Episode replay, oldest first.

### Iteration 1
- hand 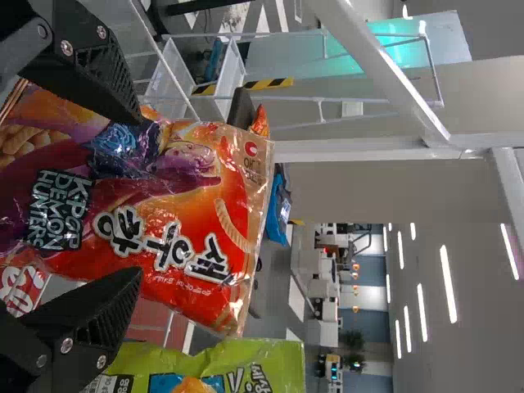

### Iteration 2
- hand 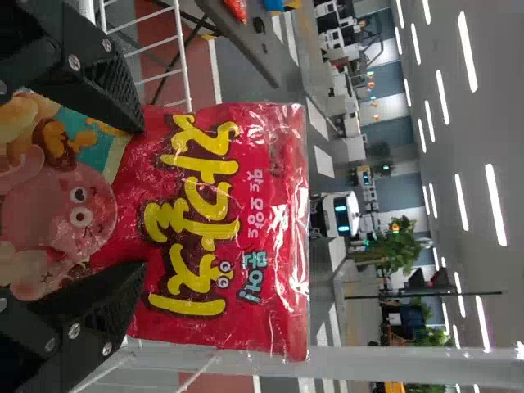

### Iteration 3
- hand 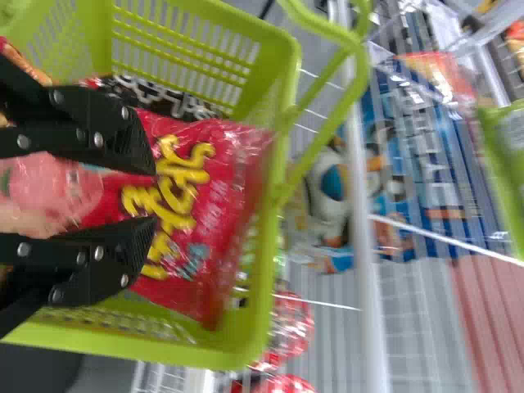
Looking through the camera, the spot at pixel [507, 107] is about 0.314 m away.
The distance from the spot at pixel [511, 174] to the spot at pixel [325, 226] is 0.210 m.
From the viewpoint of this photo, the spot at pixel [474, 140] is 0.359 m away.
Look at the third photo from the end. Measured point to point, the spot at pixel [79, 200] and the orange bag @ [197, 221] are 0.069 m apart.
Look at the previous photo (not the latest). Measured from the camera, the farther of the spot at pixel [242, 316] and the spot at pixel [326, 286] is the spot at pixel [326, 286].
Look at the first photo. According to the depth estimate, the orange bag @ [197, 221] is 0.208 m from the camera.
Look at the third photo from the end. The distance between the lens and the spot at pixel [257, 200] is 0.254 m.
